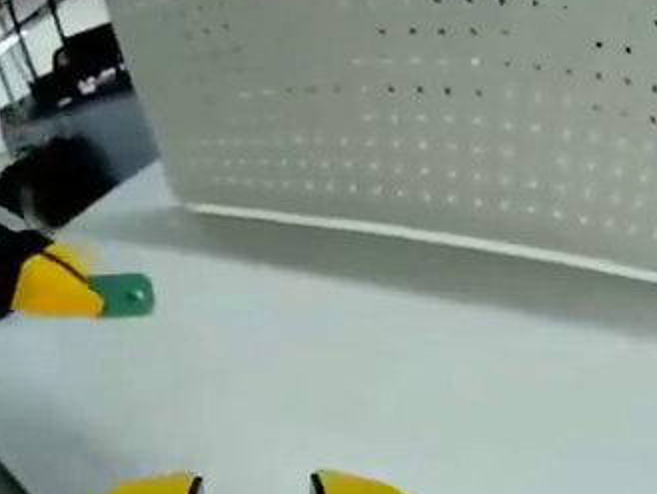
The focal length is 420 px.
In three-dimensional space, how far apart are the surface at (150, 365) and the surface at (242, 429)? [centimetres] 11.2 cm
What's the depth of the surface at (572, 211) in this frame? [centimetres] 33.5 cm
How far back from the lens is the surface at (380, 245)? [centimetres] 42.7 cm
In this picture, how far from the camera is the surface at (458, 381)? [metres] 0.279 m
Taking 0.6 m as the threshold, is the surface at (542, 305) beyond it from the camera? No
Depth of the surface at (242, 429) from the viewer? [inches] 10.5 in
